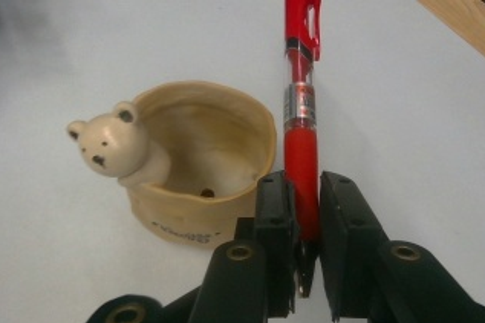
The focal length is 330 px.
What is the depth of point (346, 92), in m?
0.279
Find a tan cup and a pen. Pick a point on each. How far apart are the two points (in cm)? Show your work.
Tan cup: pixel (210, 126), depth ≈ 20.1 cm
Pen: pixel (303, 110), depth ≈ 9.5 cm
Difference in the image plane ≈ 4.8 cm
Depth difference = 20.1 - 9.5 = 10.6 cm
Straight-line distance = √(difference in the image plane² + depth difference²) = √(4.8² + 10.6²) = 11.6 cm
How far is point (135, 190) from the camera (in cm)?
14.9
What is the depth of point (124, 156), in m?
0.130
